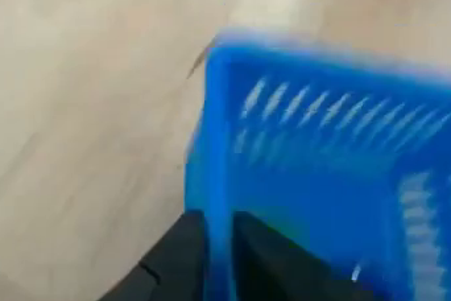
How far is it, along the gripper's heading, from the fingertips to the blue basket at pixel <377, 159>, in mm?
69 mm.
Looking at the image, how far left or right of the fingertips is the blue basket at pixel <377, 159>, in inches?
Approximately 3 in right.
